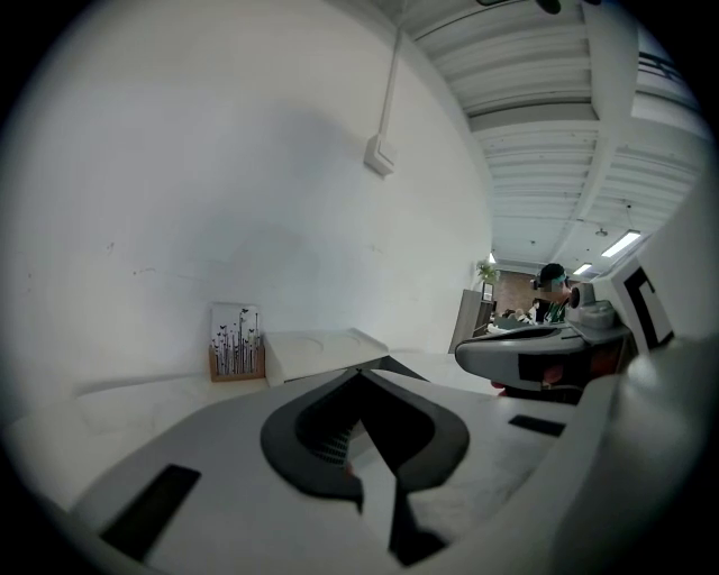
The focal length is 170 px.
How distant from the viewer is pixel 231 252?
0.26m

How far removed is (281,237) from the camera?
31.3 centimetres

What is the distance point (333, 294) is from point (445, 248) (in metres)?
0.67

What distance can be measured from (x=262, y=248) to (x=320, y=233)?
0.431 feet

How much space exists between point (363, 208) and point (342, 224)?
84 millimetres

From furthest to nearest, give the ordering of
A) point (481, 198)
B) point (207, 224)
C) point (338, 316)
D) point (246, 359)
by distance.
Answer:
point (481, 198) > point (338, 316) > point (246, 359) > point (207, 224)

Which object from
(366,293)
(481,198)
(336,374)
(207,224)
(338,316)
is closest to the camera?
(336,374)

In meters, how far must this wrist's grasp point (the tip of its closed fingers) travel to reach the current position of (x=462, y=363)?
0.07

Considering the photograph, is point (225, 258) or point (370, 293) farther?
point (370, 293)

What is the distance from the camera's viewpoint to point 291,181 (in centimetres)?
30.0

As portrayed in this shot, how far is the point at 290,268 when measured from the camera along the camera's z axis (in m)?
0.34

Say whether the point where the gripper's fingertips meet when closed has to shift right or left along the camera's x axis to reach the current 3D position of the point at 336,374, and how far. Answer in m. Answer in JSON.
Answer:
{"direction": "left", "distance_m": 0.022}

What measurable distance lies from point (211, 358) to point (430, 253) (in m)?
0.79

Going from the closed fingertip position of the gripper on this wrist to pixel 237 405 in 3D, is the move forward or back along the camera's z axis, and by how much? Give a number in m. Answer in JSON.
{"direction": "back", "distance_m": 0.054}

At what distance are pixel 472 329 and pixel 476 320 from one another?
2.80 inches

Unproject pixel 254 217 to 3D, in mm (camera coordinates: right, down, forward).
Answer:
(-192, -132, 273)

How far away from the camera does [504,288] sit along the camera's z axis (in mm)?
4260

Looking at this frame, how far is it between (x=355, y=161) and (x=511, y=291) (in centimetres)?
594.3

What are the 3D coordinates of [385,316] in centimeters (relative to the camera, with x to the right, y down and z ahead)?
(9.3, 9.4, 56.3)

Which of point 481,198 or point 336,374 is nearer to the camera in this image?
point 336,374

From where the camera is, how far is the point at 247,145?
0.23m

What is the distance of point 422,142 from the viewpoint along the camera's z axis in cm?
55.1

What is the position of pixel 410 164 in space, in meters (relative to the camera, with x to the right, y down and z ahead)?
(0.190, -0.450, 0.521)

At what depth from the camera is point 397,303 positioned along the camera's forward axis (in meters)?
0.59

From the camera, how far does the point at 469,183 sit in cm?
95.7

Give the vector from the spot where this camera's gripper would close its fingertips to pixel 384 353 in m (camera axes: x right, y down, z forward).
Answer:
(0.052, 0.093, 0.256)

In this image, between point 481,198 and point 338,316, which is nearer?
point 338,316
